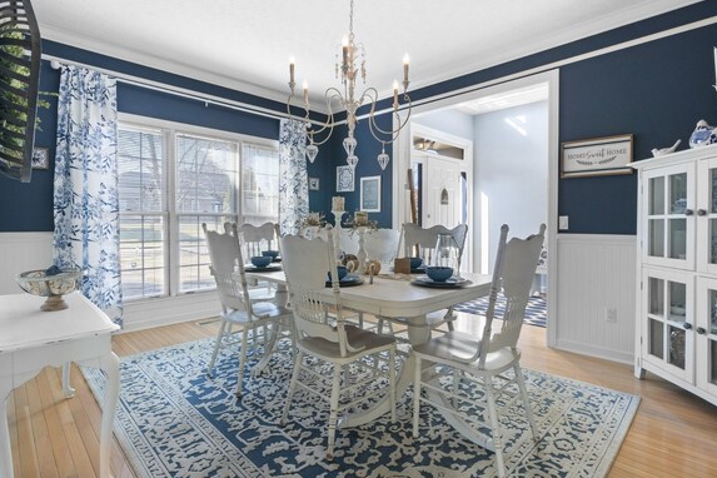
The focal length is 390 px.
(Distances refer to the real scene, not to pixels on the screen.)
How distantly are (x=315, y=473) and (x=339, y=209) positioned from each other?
1432 millimetres

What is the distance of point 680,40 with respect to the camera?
2835 millimetres

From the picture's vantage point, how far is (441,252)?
285cm

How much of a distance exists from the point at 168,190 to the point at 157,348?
1.67m

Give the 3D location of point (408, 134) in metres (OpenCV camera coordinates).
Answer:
(0.61, -1.28, 4.74)

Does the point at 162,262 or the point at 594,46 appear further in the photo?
the point at 162,262

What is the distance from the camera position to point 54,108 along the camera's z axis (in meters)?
3.37

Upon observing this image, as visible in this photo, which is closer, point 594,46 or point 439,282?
point 439,282

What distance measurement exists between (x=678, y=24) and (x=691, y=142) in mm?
1026

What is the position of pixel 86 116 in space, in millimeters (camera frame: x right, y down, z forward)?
(-2429, -1093, 3415)

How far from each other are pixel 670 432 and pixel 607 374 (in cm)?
80

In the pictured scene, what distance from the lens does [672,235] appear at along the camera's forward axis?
2.54 meters

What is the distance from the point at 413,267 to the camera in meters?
2.75

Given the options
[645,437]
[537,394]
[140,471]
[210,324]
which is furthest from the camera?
[210,324]

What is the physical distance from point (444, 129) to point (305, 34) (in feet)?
10.0

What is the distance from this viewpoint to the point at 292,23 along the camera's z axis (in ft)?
10.3

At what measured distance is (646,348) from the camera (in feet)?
9.12

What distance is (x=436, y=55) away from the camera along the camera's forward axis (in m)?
3.81

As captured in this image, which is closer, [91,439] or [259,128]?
[91,439]

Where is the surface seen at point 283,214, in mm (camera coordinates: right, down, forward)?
(-956, -314, 4935)

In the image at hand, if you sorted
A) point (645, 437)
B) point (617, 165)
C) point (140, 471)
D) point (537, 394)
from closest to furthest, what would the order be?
point (140, 471), point (645, 437), point (537, 394), point (617, 165)

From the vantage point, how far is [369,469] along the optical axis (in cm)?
176

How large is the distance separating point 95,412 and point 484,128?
6074 millimetres
